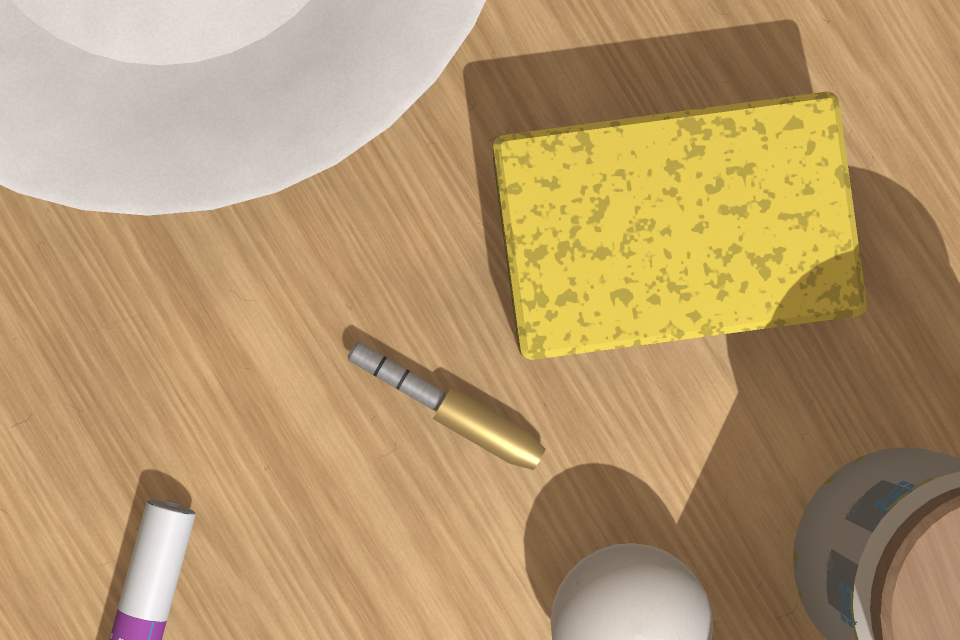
* **depth at the sponge at [679, 225]:** 479 mm.
* **the plug at [455, 410] range from camera:** 499 mm.
* **Euclidean distance the plug at [455, 410] to the battery at [153, 571]:** 96 mm.
* **the battery at [153, 571] depth estimate:** 495 mm.
* **lens-to-pixel [126, 159] distance:** 493 mm.
* **pixel [202, 26] observed depth:** 507 mm.
